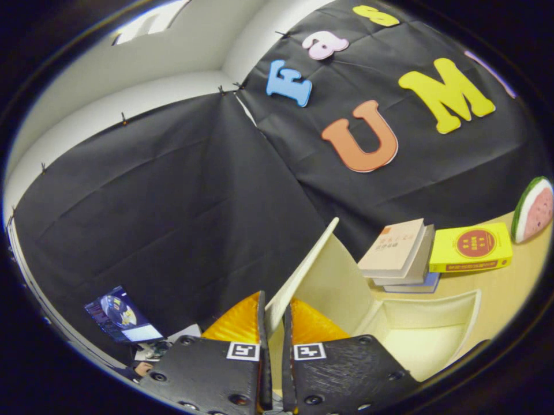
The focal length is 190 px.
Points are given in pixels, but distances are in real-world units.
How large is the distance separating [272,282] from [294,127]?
0.983m

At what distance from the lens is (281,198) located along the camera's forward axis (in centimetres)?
100.8

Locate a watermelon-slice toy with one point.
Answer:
(535, 208)

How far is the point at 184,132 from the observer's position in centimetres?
85.8

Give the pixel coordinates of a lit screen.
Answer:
[123,317]

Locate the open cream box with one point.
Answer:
[425, 328]

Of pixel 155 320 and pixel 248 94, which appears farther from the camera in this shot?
pixel 248 94

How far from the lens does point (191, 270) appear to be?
2.610ft

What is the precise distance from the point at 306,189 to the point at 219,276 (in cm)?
73.7

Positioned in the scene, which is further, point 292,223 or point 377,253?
point 292,223

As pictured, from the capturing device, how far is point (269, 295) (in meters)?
0.904

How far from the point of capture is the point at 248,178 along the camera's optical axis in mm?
974

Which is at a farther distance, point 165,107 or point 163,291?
point 165,107

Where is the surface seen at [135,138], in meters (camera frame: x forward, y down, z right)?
(0.706, -0.433, -0.766)

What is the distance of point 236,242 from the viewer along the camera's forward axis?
911 millimetres

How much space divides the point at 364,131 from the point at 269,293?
3.424 ft

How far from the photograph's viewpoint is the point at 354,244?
101.9cm

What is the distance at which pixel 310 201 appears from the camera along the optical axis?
3.469 feet

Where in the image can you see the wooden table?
[494,288]

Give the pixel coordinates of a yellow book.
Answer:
(471,248)

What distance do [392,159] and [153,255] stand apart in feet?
3.909

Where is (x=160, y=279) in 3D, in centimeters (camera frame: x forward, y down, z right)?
(71.0, 40.3, -57.6)
